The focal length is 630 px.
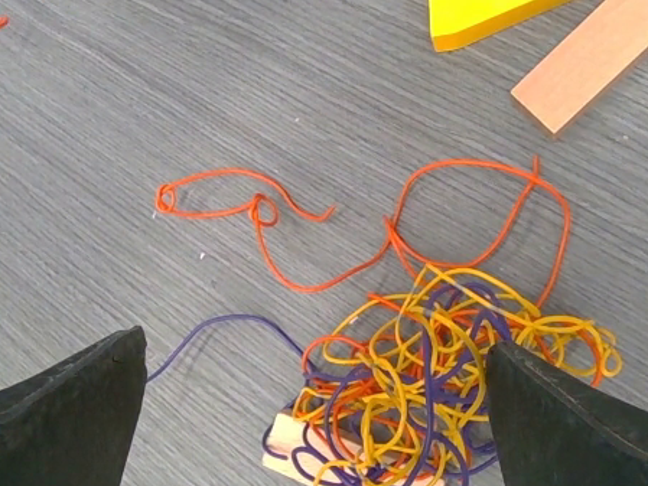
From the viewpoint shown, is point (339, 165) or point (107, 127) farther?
point (107, 127)

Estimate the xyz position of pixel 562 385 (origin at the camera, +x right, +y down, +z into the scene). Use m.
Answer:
(0.042, 0.025, 0.108)

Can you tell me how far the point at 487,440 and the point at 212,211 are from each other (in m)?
0.163

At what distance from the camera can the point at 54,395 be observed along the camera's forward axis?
3.95 inches

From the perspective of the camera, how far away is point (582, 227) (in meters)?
0.250

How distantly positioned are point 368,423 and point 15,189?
0.235 metres

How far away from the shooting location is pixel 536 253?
0.833ft

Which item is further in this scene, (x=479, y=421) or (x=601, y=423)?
(x=479, y=421)

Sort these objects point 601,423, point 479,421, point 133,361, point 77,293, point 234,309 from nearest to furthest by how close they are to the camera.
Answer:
point 601,423, point 133,361, point 479,421, point 234,309, point 77,293

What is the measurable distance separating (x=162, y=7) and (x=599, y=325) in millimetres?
261

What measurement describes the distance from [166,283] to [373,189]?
11.1 centimetres

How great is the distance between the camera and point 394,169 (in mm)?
278

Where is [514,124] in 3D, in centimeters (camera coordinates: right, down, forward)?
(8.0, -4.9, 26.4)

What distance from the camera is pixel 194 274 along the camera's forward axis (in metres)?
0.302

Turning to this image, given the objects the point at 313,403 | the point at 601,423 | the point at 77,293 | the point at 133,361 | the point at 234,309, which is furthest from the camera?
the point at 77,293

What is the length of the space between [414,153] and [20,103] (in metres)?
0.225

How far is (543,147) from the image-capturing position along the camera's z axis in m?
0.259

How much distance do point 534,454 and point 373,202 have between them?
0.576 feet

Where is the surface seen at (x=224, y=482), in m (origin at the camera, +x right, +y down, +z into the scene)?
(-0.046, 0.111, 0.281)

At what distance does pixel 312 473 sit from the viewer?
25.4cm

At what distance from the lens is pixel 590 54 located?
247 millimetres

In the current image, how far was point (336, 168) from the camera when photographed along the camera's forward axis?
0.286 metres
